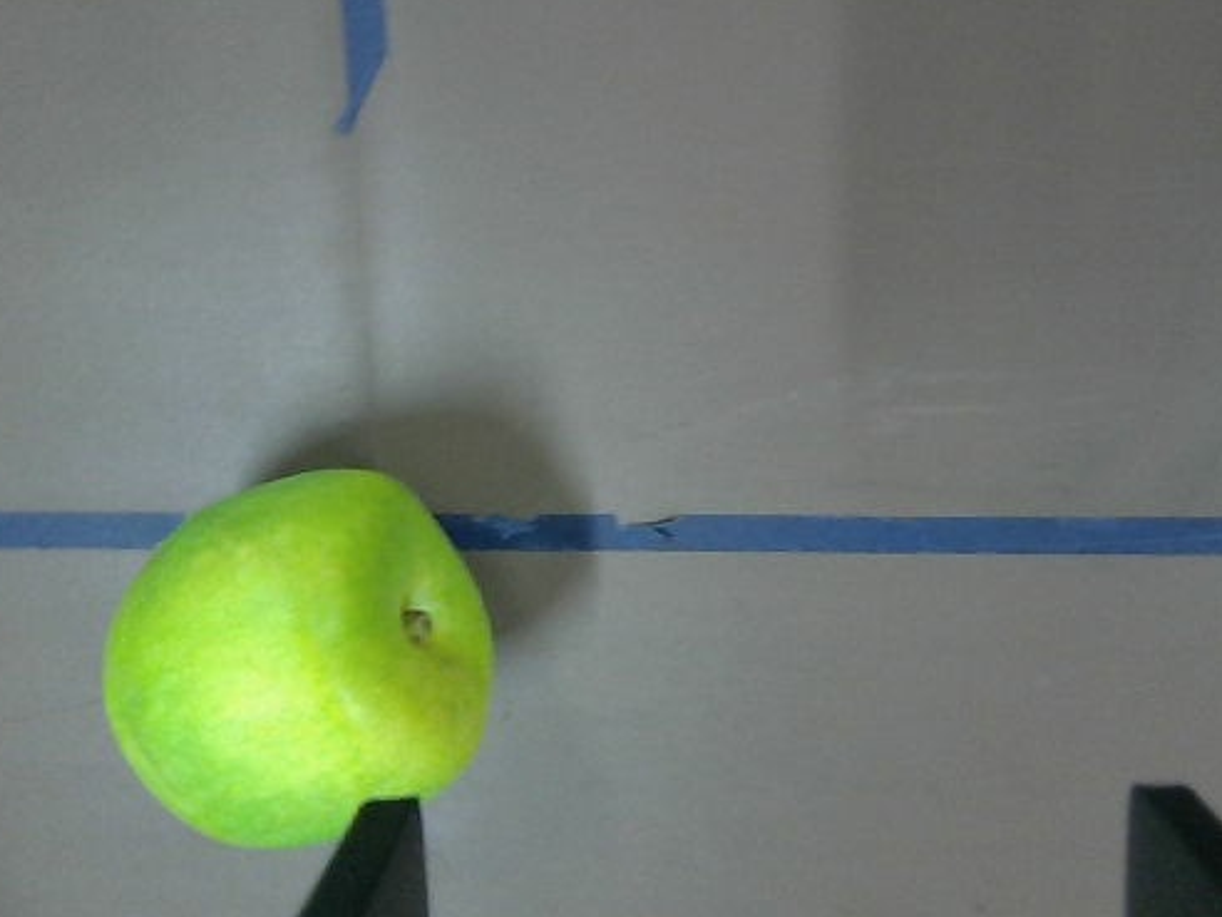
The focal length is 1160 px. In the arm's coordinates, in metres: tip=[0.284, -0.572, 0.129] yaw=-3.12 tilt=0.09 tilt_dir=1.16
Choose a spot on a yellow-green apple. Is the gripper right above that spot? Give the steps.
Yellow-green apple: at (299, 657)
Spot straight below the gripper: (750, 532)
Offset right in the picture ≈ -0.094 m
Offset up in the picture ≈ -0.008 m
Picture right, in the arm's axes = (cos(yaw), sin(yaw)) = (cos(-3.12), sin(-3.12)) = (-1.000, -0.022)
Picture up, in the arm's axes = (-sin(yaw), cos(yaw)) = (0.022, -1.000)
Move = offset right · picture right + offset up · picture up = -0.094 · (-1.000, -0.022) + (-0.008) · (0.022, -1.000) = (0.094, 0.010) m
New position = tip + move = (0.284, -0.572) + (0.094, 0.010) = (0.378, -0.562) m
Distance to move = √(0.094² + 0.010²) = 0.095 m
Lined up (within 0.02 m)? 0.095 ≥ 0.02, so no
